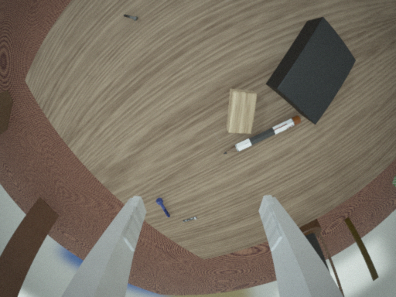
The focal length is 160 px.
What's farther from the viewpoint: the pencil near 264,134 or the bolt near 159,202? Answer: The bolt
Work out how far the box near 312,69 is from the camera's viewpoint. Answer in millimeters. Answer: 118 mm
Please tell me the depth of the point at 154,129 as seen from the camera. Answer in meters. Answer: 0.193 m
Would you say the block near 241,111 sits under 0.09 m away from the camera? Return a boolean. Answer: False
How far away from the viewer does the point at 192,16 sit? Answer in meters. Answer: 0.128 m
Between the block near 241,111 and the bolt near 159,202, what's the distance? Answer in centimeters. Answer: 18.4 cm
